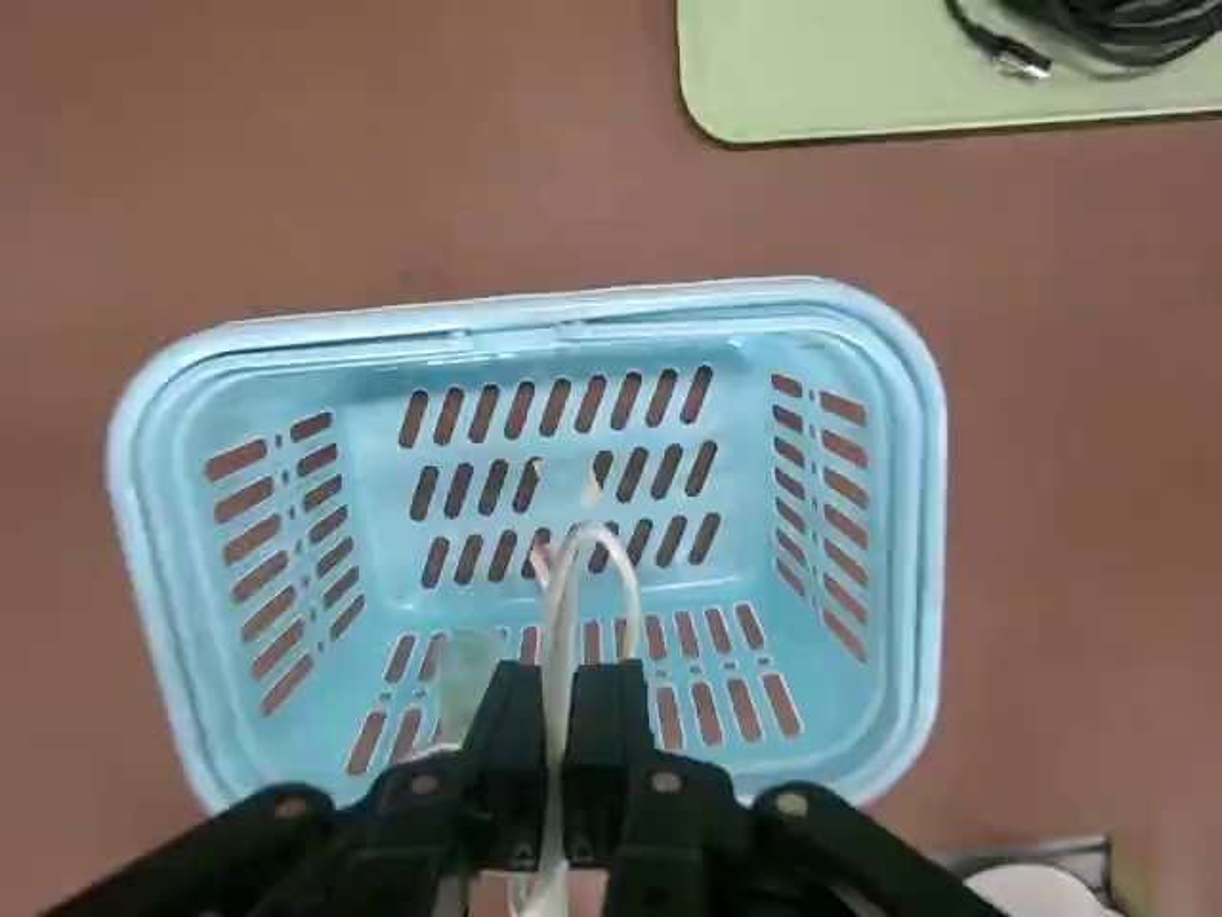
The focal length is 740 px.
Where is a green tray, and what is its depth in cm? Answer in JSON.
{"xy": [774, 71], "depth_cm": 41.2}
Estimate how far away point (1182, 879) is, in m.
0.570
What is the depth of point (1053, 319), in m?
0.456
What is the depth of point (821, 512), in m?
0.382
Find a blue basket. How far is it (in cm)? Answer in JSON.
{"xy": [337, 486], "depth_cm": 43.2}
